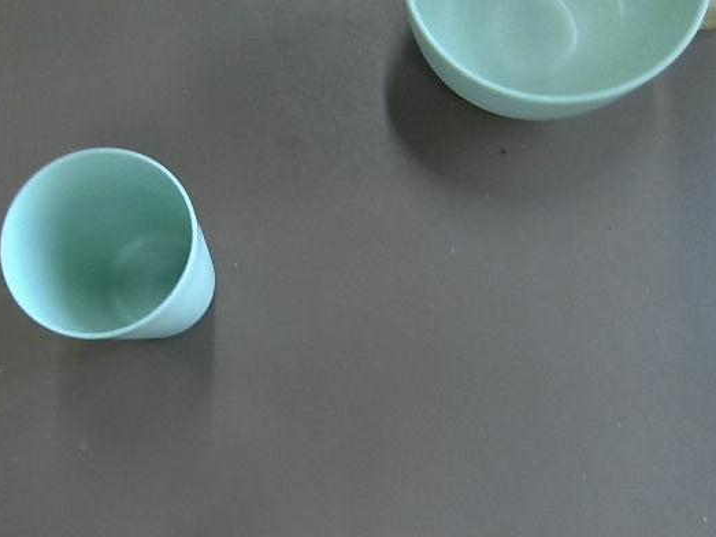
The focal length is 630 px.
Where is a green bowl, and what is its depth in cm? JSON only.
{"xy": [540, 60], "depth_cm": 32.2}
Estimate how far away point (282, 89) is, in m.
0.337
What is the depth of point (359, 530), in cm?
30.3
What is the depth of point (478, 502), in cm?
30.2
